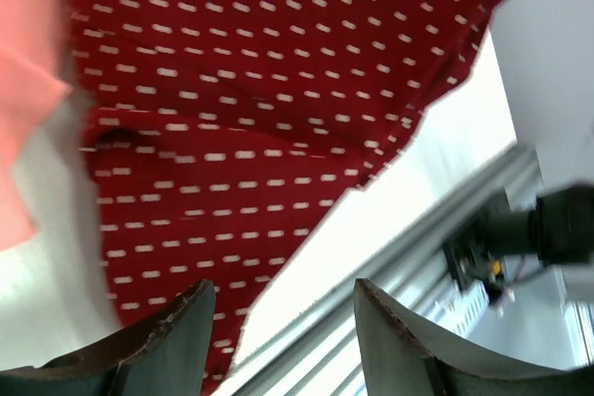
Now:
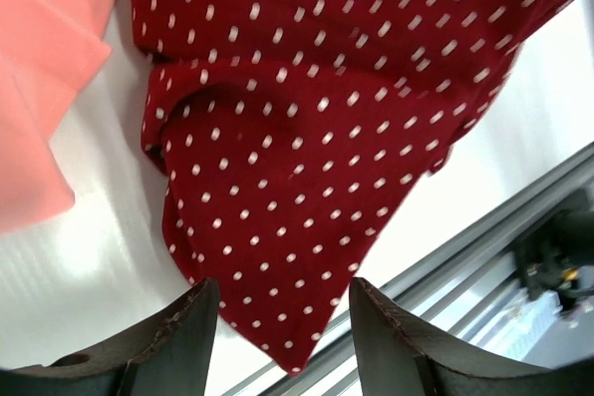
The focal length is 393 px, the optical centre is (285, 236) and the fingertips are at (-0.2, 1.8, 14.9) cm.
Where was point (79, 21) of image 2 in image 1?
[39, 65]
